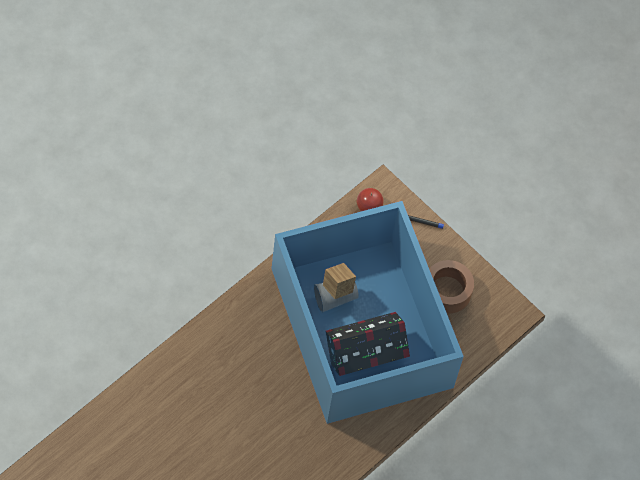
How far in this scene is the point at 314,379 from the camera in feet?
15.169

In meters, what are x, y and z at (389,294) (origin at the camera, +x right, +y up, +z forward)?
(0.159, -0.124, 4.772)

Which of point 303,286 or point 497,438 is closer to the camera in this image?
point 303,286

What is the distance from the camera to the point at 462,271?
4.761m

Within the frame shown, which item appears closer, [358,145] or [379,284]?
[379,284]

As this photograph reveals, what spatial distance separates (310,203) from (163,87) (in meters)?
0.543

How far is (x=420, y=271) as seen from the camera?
464.5 centimetres

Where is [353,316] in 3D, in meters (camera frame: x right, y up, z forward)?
(0.076, -0.173, 4.740)

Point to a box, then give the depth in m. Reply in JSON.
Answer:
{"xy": [367, 343], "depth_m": 4.615}

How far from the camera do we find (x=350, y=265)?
4.799 meters

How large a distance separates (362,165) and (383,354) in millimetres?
1225

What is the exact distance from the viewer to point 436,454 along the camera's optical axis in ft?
17.677

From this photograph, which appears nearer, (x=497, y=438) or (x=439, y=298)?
(x=439, y=298)

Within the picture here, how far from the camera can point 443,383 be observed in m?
4.632

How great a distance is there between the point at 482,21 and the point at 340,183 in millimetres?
688

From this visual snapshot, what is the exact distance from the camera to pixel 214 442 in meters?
4.577

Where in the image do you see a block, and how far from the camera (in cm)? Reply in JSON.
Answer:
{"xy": [339, 281], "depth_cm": 464.7}

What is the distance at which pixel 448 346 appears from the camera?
4.576m

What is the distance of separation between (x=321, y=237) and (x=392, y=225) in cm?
17.7
